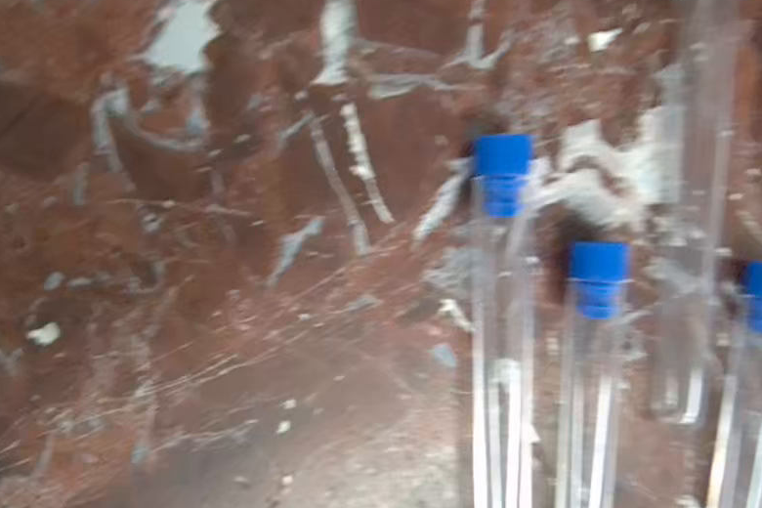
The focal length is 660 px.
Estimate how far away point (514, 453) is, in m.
0.199
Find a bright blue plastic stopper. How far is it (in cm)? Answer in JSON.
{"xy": [601, 259], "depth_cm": 18.4}
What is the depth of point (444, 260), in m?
0.187
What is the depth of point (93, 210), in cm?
16.4
